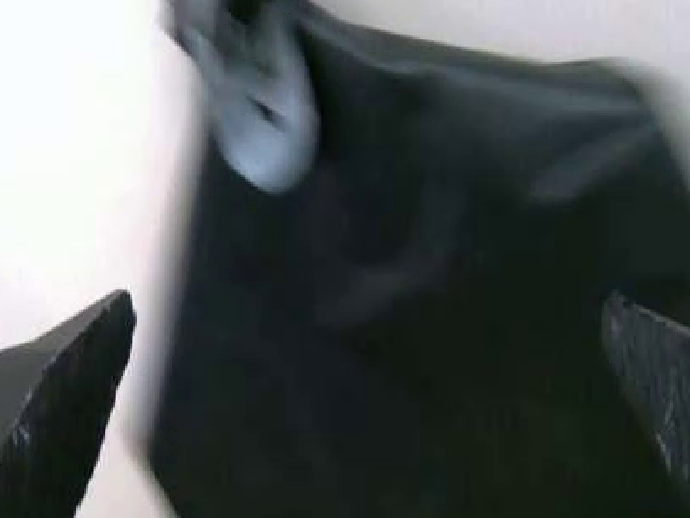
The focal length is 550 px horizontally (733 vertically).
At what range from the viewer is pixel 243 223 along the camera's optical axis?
28.7 cm

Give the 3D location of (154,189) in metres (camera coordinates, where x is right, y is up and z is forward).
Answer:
(-0.126, 0.034, 0.356)

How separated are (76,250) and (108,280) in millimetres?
31

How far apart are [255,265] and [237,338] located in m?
0.033

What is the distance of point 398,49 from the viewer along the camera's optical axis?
251mm

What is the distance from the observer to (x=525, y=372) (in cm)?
25.5

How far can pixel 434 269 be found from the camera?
0.261m

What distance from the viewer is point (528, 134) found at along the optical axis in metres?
0.235

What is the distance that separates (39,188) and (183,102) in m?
0.141

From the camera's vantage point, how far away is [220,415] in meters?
0.308

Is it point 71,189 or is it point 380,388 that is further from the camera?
point 71,189

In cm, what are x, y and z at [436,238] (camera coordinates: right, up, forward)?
(4.1, 0.7, 25.7)

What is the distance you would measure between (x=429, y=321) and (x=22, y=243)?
12.73 inches

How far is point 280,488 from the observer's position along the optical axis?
0.306 meters

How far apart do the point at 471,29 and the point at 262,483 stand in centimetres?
21.2

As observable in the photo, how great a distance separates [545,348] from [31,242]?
0.367 meters

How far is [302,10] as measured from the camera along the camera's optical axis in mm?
256

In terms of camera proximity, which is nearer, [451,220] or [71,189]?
[451,220]

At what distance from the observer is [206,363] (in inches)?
12.01

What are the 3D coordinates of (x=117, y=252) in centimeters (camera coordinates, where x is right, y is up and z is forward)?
(-16.1, 0.4, 37.7)

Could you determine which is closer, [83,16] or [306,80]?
[306,80]
